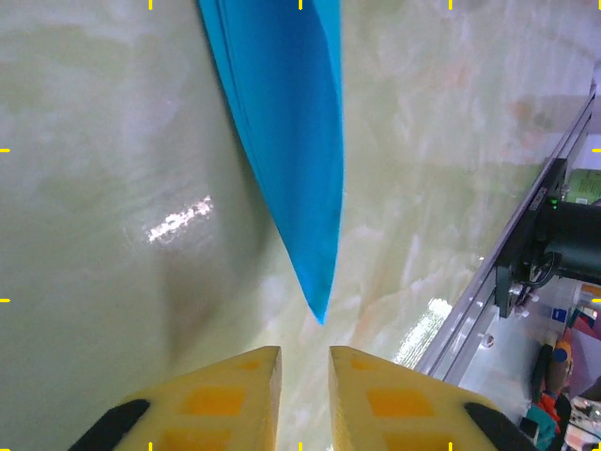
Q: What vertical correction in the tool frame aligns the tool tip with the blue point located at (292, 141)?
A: 4.8 centimeters up
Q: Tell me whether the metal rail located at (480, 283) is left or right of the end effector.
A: right
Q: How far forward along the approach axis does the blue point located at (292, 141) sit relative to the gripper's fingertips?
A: 1.3 centimeters
